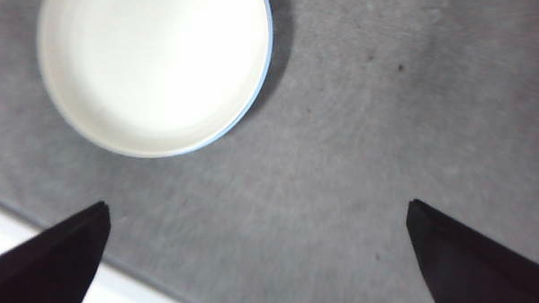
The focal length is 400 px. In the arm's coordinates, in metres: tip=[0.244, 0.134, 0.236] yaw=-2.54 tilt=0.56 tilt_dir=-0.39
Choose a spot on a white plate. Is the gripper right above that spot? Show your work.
White plate: pixel (154, 32)
Where the gripper would land: (344, 177)
Error right in the picture ≈ -0.163 m
Error up in the picture ≈ 0.125 m
Picture right, in the arm's axes = (cos(yaw), sin(yaw)) = (cos(-2.54), sin(-2.54)) = (-0.824, -0.566)
Picture up, in the arm's axes = (-sin(yaw), cos(yaw)) = (0.566, -0.824)
Move = error right × picture right + error up × picture up = -0.163 × (-0.824, -0.566) + 0.125 × (0.566, -0.824) = (0.205, -0.011) m
Target = tip + move = (0.244, 0.134) + (0.205, -0.011) = (0.449, 0.123) m
Distance to move = √(0.205² + (-0.011)²) = 0.205 m
Lined up (within 0.02 m)? 0.205 ≥ 0.02, so no
